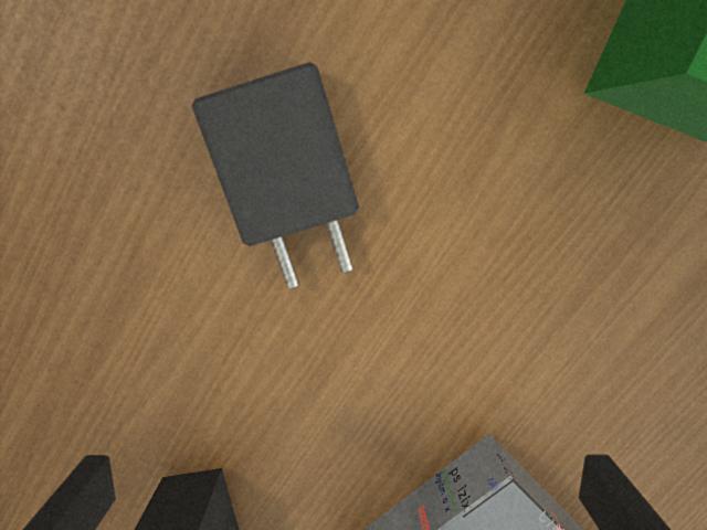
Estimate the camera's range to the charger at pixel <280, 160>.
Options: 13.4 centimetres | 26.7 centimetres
13.4 centimetres
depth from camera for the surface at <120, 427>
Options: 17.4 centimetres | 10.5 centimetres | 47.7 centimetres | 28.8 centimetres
17.4 centimetres
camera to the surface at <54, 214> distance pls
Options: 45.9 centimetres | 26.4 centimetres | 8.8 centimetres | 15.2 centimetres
15.2 centimetres
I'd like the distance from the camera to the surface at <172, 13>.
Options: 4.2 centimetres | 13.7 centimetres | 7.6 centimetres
13.7 centimetres
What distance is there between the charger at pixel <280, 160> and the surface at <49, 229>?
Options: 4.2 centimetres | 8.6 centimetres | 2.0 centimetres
8.6 centimetres
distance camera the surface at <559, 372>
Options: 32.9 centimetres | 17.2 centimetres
17.2 centimetres
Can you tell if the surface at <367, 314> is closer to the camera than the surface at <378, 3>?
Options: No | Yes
No
